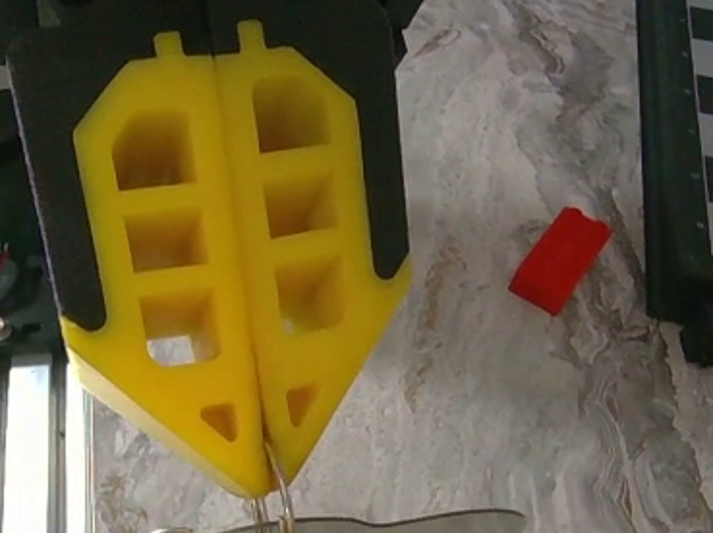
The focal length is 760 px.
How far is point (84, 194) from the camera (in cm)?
9.7
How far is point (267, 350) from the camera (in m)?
0.106
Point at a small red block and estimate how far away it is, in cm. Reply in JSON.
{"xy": [555, 263], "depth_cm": 42.7}
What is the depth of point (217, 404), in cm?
10.6
